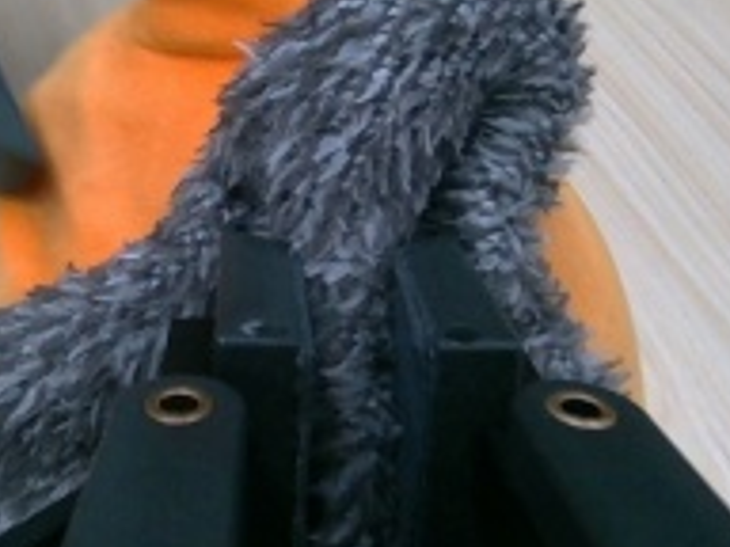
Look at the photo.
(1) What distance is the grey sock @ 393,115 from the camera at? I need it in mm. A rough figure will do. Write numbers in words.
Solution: Eighty-nine millimetres
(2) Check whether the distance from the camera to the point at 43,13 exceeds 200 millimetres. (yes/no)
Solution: Yes
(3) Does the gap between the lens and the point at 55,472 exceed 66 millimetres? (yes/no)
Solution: Yes
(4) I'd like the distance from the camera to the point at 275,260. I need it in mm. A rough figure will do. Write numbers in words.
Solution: Eighty-five millimetres
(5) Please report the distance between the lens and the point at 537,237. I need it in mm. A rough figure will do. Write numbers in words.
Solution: One hundred two millimetres
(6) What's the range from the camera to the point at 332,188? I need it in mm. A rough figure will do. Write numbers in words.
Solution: Eighty-seven millimetres
